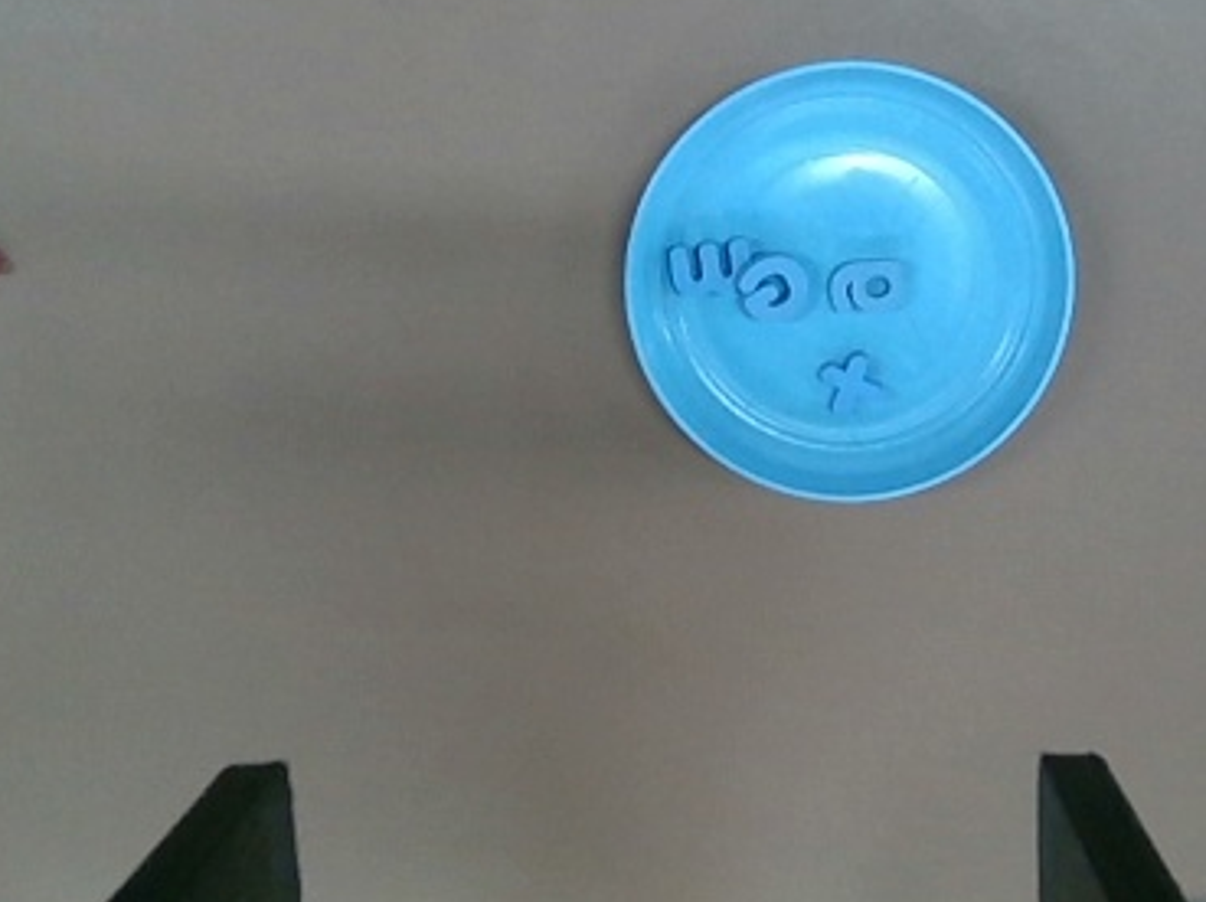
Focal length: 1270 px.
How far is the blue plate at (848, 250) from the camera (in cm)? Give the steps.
Physical span: about 19.8 cm
Edges: (625, 281), (1073, 281)
Span in pixels = 1073 - 625 = 448 px
Distance from the camera = focal length * physical span / span in pixels = 1270 * 19.8 / 448 = 56.1 cm
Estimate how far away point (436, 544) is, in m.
0.622
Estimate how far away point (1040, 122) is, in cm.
56.4
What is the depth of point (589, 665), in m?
0.631
